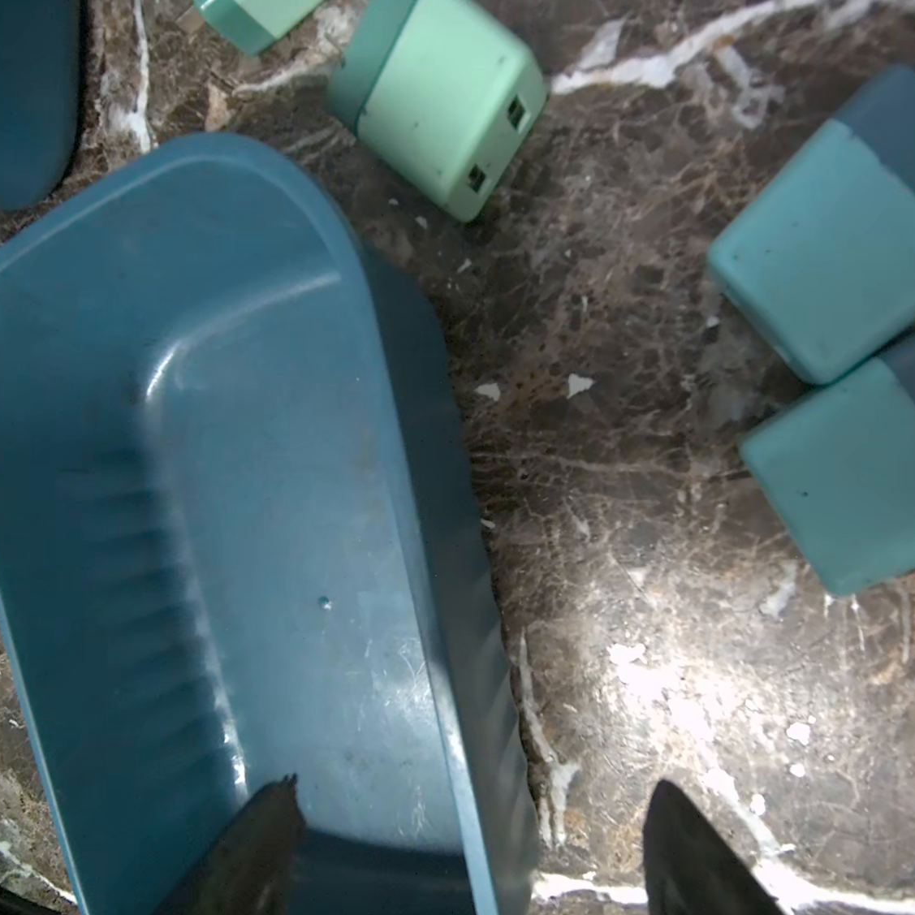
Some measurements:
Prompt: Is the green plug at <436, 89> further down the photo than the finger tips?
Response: no

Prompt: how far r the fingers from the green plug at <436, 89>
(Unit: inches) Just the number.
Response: 6.1

